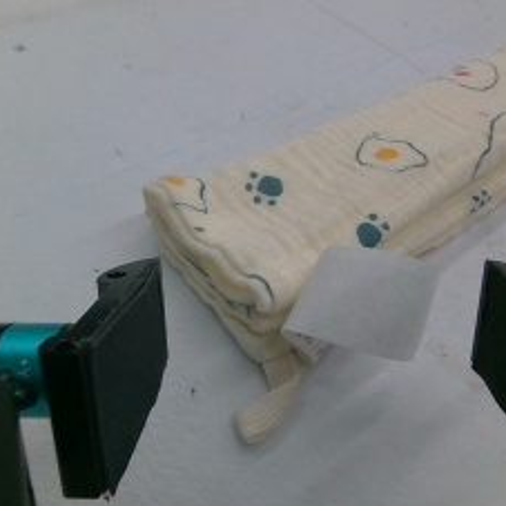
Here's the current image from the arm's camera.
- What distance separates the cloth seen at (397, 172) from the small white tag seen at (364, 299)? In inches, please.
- ~3.1 inches
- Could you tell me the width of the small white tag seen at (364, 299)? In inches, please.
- ~1.5 inches
